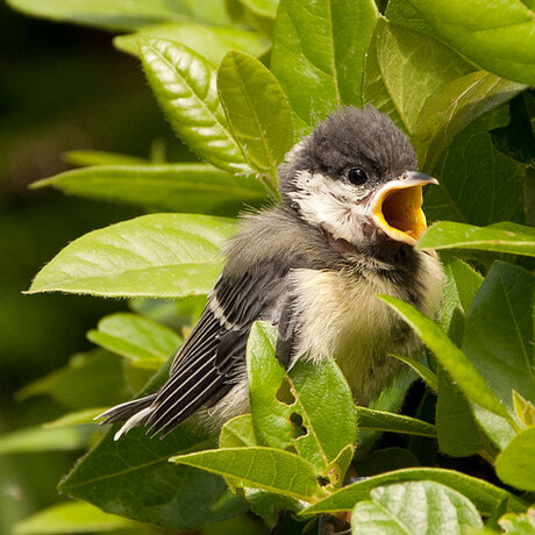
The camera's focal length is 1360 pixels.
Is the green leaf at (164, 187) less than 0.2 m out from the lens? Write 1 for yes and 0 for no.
0
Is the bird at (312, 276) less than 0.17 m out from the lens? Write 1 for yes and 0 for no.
0
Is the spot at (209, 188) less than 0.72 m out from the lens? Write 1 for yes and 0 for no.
1
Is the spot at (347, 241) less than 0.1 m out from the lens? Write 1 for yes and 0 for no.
0
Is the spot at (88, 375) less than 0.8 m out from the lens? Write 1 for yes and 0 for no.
1
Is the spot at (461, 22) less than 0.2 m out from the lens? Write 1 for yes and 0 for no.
0
